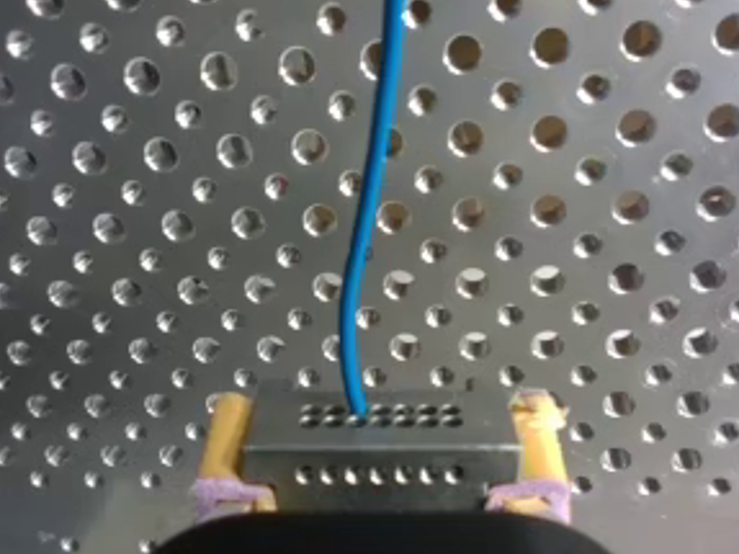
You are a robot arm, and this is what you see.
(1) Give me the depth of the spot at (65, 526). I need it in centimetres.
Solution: 27
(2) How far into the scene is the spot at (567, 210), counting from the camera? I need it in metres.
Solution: 0.20
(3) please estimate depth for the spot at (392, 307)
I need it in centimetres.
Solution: 22
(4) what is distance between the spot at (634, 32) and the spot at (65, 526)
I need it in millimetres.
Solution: 241
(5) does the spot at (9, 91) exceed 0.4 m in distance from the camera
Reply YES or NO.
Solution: NO
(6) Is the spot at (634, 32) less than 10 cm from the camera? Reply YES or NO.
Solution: NO
